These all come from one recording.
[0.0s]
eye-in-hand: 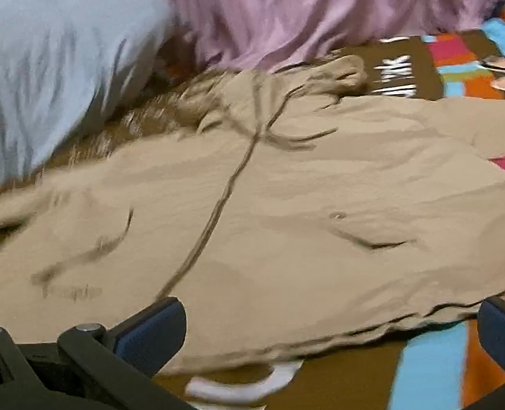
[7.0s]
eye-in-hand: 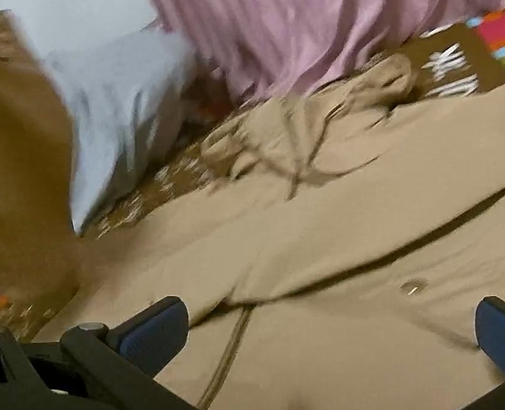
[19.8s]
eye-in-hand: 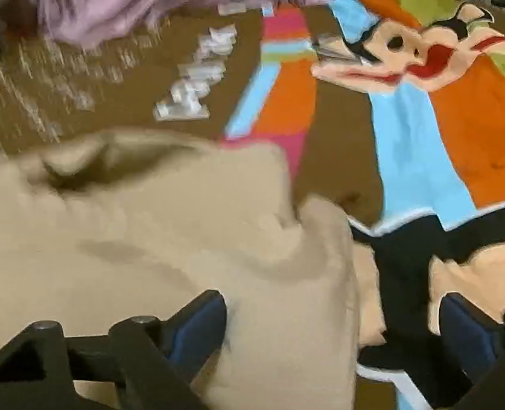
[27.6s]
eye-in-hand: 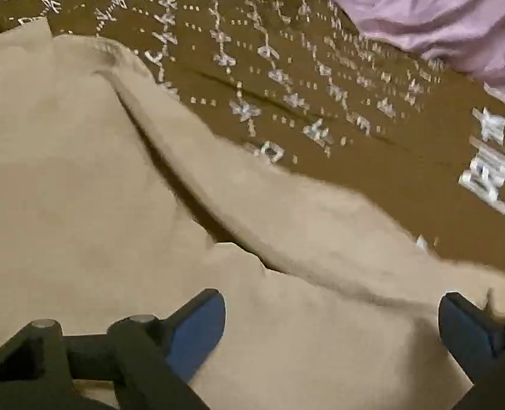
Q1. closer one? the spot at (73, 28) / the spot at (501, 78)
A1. spot at (73, 28)

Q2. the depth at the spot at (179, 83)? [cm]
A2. 40.0

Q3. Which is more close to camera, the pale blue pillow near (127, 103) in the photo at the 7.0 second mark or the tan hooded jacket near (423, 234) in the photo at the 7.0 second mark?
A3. tan hooded jacket

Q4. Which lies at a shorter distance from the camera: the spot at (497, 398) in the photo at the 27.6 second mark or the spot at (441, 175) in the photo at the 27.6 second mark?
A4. spot at (497, 398) in the photo at the 27.6 second mark

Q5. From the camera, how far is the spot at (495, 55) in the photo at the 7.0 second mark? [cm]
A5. 60.4

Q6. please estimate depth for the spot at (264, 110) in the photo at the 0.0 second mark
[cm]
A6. 67.4

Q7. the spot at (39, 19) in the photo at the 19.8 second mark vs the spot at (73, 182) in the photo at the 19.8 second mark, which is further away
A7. spot at (39, 19) in the photo at the 19.8 second mark

